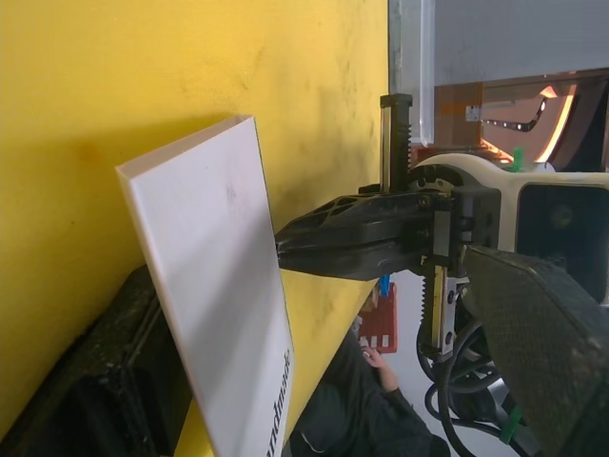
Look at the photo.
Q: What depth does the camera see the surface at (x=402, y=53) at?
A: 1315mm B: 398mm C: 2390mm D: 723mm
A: B: 398mm
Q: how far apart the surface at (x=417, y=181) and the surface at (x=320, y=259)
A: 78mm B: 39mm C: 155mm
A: A: 78mm
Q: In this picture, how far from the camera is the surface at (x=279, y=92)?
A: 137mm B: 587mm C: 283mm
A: A: 137mm
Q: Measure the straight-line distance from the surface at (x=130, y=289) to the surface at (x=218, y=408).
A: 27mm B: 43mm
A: A: 27mm
